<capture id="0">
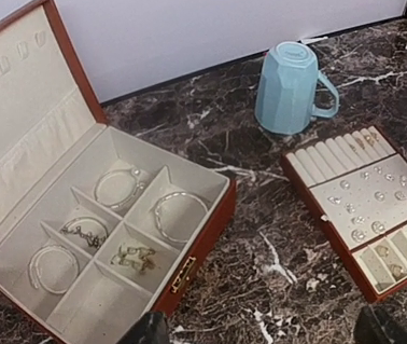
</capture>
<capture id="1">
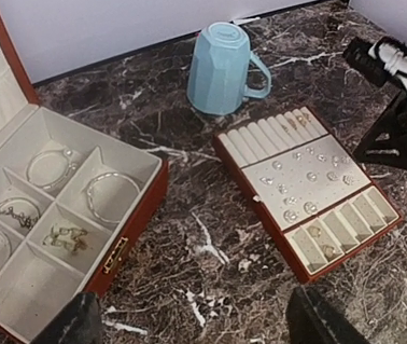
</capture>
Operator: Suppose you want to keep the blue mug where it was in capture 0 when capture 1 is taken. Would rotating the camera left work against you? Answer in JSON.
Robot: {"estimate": "no"}
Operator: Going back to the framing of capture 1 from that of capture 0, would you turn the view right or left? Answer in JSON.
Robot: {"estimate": "right"}
